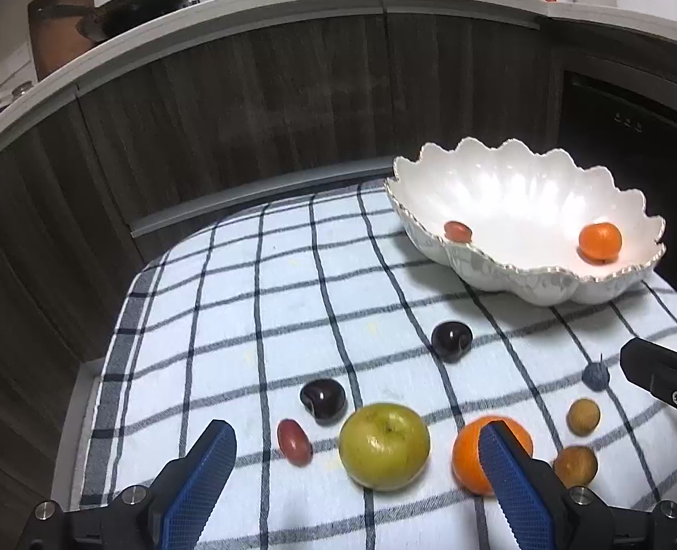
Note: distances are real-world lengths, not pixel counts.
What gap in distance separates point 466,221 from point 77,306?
2.989ft

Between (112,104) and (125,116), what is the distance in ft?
0.133

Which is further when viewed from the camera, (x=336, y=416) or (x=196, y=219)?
(x=196, y=219)

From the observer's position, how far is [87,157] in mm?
552

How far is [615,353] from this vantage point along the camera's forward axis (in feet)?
0.680

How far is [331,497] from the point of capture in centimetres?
16.7

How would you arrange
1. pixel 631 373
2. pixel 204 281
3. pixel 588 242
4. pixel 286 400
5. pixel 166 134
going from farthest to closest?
pixel 166 134 → pixel 204 281 → pixel 588 242 → pixel 286 400 → pixel 631 373

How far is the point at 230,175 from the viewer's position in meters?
0.668

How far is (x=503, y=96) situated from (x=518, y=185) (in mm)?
411

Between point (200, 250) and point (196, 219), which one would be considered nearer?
point (200, 250)

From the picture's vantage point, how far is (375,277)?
12.53 inches

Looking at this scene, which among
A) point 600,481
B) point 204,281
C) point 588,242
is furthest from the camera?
point 204,281

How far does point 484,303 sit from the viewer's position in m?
0.275

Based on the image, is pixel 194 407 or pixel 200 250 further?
pixel 200 250

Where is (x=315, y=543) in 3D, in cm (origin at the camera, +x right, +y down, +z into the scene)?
(-1.4, 14.0, 14.5)

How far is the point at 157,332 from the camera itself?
0.294 m

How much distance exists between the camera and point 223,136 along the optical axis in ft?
2.027

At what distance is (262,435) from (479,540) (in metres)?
0.147

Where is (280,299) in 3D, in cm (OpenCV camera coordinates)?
(-5.2, 2.1, 31.0)

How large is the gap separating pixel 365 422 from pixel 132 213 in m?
0.707

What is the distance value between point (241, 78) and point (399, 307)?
1.745 feet

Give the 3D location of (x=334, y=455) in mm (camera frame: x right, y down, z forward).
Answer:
(-3, 107, 189)

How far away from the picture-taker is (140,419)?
0.219 meters
